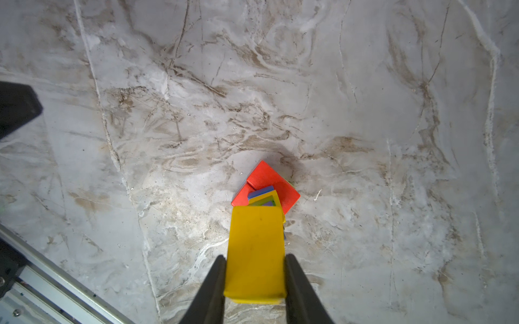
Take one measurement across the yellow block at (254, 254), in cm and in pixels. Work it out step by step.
Real span ≈ 2.8 cm
Opposite edges: (227, 255), (284, 254)
Span in the image = √((284 - 227)² + (255 - 254)²) = 57 px
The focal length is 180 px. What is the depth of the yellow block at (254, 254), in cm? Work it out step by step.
Distance = focal length × real span / span in the image = 180 × 2.8 / 57 = 8.8 cm
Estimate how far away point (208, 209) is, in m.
0.257
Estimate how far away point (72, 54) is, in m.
0.243
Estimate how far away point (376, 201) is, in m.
0.255
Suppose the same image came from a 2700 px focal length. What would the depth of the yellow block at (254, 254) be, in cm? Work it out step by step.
Distance = focal length × real span / span in the image = 2700 × 2.8 / 57 = 132.6 cm
